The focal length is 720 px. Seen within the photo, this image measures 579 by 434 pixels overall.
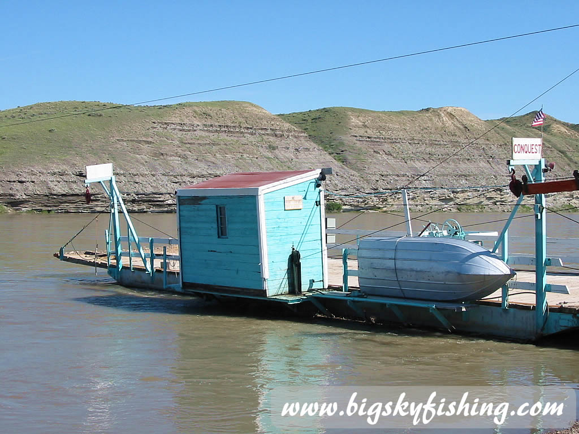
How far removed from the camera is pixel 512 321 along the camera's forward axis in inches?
527

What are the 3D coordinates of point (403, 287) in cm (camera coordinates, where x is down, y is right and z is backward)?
(140, 226, -1423)

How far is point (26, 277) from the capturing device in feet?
76.6

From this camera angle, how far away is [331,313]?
16.0 m

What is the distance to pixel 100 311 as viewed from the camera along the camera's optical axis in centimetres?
1756

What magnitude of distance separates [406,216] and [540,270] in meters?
4.42

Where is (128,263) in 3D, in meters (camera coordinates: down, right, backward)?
(1.51, -5.26, -23.58)

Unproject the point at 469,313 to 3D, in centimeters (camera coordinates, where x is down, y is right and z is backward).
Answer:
(185, 345, -1386)

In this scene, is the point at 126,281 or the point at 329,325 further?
the point at 126,281

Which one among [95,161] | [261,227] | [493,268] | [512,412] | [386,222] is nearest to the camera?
[512,412]

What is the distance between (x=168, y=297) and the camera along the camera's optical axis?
65.4ft

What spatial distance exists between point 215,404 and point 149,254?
11729 millimetres

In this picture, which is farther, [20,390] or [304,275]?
[304,275]

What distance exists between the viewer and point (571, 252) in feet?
93.0

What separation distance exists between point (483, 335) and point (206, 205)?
688 cm

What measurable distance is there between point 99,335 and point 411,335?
6.29 metres

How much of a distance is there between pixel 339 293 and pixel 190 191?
4323 millimetres

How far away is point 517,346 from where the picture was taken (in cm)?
1290

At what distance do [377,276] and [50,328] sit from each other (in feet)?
23.2

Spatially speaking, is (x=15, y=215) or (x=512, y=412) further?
(x=15, y=215)

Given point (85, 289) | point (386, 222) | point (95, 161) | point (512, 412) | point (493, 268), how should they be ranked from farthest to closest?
point (95, 161) > point (386, 222) > point (85, 289) > point (493, 268) > point (512, 412)

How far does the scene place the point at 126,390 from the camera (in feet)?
35.0

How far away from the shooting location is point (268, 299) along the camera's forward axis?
15.5 metres
